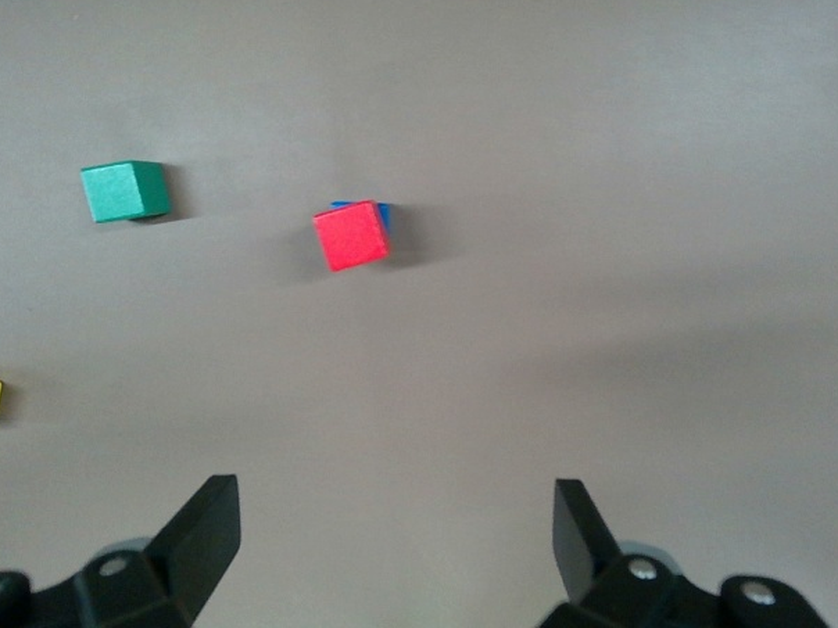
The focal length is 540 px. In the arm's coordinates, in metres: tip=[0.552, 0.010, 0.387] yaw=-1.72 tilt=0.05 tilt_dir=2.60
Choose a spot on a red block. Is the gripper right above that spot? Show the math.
Red block: at (353, 233)
Going straight down, the gripper lands at: (430, 296)
Error right in the picture ≈ -0.060 m
Error up in the picture ≈ 0.067 m
Picture right, in the arm's axes = (cos(yaw), sin(yaw)) = (cos(-1.72), sin(-1.72)) = (-0.149, -0.989)
Picture up, in the arm's axes = (-sin(yaw), cos(yaw)) = (0.989, -0.149)
Move = error right · picture right + error up · picture up = -0.060 · (-0.149, -0.989) + 0.067 · (0.989, -0.149) = (0.075, 0.049) m
Target = tip + move = (0.552, 0.010) + (0.075, 0.049) = (0.627, 0.059) m
Length of the move = √(0.075² + 0.049²) = 0.090 m
Lined up (within 0.02 m)? 0.090 ≥ 0.02, so no
